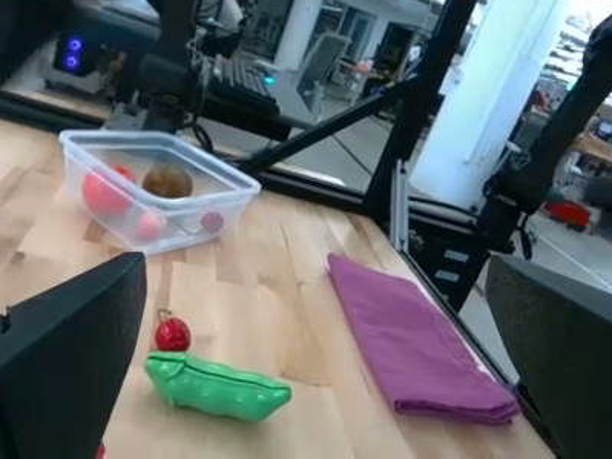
Query: If the camera's near clipping plane were pushed steadily outward, which of the red ball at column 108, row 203 or the green pod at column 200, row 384 would get clipped first? Answer in JSON.
Result: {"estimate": "the green pod"}
Query: To slide the red ball toward the centre of the photo, which side of it should I push, left or right? Answer in JSON.
Result: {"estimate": "left"}
Query: Rotate this image 180 degrees: would the red ball then appear lower than the green pod? Answer in JSON.
Result: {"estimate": "yes"}
Query: If a photographer sorted just the red ball and the green pod into near and far layers, would the red ball go in the background or the foreground? Answer in JSON.
Result: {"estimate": "the background"}
Query: If the arm is centered on the red ball and needs to be centered on the green pod, does it move right or left in the camera view? Answer in JSON.
Result: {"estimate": "right"}
Query: As a diptych made by cutting this image in two, which panel shows the green pod, right or left? Answer in JSON.
Result: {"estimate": "left"}
